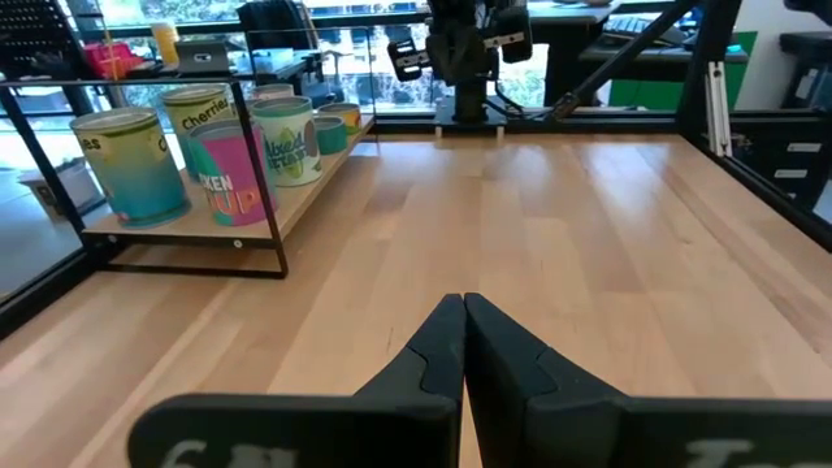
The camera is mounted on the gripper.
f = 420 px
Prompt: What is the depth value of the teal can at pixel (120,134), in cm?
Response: Approximately 35.4 centimetres.

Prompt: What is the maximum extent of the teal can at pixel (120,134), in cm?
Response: Estimated 10.8 centimetres.

